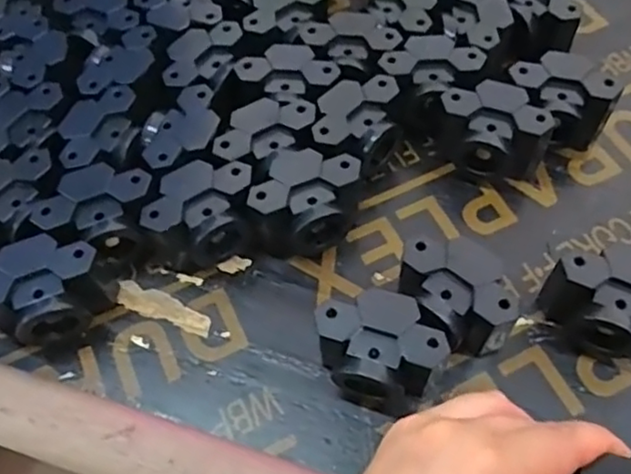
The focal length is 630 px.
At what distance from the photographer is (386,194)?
1.158 feet

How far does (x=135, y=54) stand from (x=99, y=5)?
0.046 m

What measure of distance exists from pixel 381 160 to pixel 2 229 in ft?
0.643

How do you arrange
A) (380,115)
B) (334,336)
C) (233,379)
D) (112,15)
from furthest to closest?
1. (112,15)
2. (380,115)
3. (233,379)
4. (334,336)

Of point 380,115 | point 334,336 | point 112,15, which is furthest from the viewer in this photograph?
point 112,15

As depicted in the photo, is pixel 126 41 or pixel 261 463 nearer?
pixel 261 463

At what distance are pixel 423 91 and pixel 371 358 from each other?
157mm

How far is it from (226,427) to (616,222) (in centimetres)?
22.8

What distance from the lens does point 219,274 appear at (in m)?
0.333

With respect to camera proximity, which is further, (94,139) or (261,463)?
(94,139)

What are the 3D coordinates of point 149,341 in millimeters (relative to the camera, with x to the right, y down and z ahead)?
(-82, 52, 315)

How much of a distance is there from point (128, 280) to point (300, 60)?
0.152 metres

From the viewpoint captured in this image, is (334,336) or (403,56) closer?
(334,336)

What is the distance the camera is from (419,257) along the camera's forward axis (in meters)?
0.285

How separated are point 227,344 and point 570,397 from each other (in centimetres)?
16.5

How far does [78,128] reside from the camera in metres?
0.334

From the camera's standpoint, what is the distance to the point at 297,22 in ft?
1.223

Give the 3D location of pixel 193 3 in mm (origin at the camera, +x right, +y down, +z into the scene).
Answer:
(-74, -141, 385)

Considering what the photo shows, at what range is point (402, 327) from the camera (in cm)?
26.9

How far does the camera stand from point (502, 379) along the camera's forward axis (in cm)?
29.8

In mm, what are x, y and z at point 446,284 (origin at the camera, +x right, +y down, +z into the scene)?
(58, 21, 281)

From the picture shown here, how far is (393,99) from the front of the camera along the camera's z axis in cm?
33.8

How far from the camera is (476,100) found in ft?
1.088
